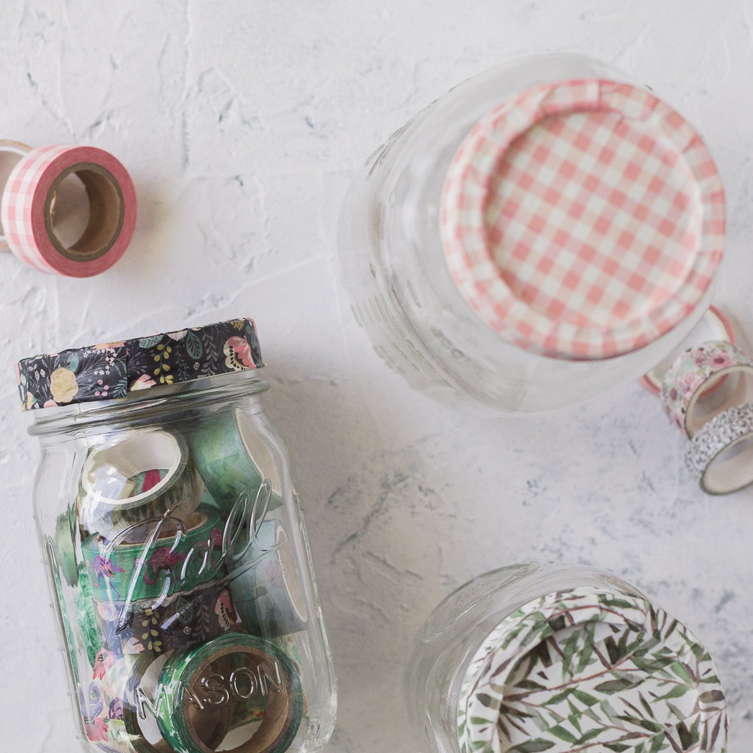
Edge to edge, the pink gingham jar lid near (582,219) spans 7.2 cm.
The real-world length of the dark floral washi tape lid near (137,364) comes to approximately 6.6 cm.
